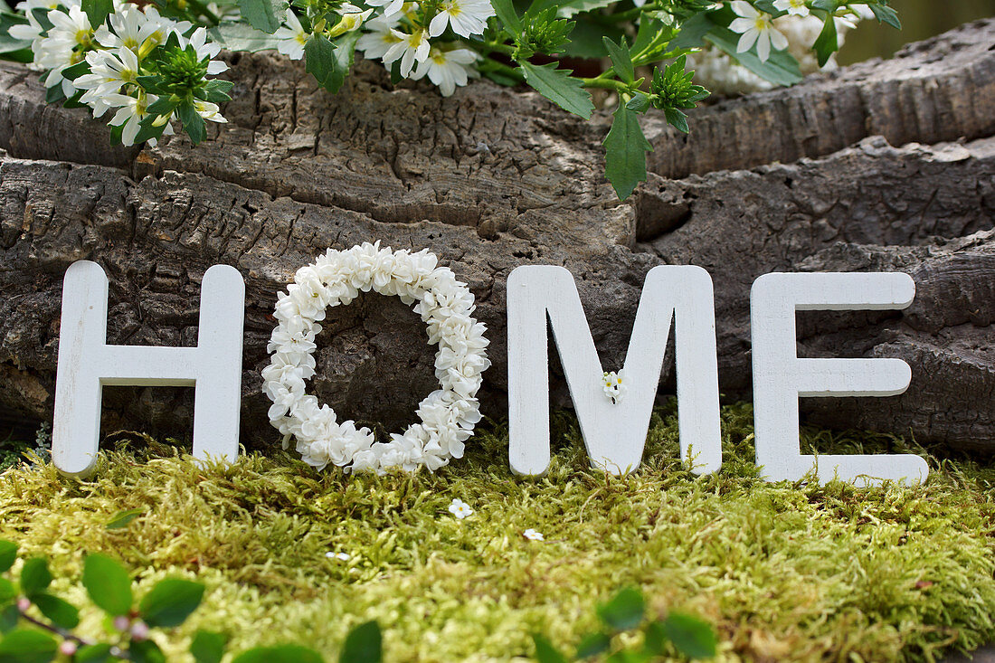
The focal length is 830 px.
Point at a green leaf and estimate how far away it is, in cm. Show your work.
Position in the image: (752, 61)
Edge pixels: (707, 33), (800, 80)
Size in the image = √((800 - 707)² + (80 - 33)²) = 104 px
Real size ≈ 5.0 cm
Distance = focal length × real size / size in the image = 830 × 5.0 / 104 = 39.9 cm
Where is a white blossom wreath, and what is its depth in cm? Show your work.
Position in the image: (441, 329)
Edge pixels: (374, 244), (378, 471)
Size in the image = √((378 - 374)² + (471 - 244)²) = 227 px
Real size ≈ 9.3 cm
Distance = focal length × real size / size in the image = 830 × 9.3 / 227 = 34.0 cm
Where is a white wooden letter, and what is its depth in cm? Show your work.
Position in the image: (146, 367)
Edge pixels: (56, 383), (241, 349)
Size in the image = √((241 - 56)² + (383 - 349)²) = 188 px
Real size ≈ 7.6 cm
Distance = focal length × real size / size in the image = 830 × 7.6 / 188 = 33.6 cm
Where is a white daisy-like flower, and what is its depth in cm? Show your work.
Position in the image: (448, 69)
Edge pixels: (412, 75), (476, 61)
Size in the image = √((476 - 412)² + (75 - 61)²) = 66 px
Real size ≈ 2.9 cm
Distance = focal length × real size / size in the image = 830 × 2.9 / 66 = 36.5 cm
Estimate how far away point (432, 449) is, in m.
0.34
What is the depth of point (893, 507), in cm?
32.8
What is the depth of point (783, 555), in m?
0.29
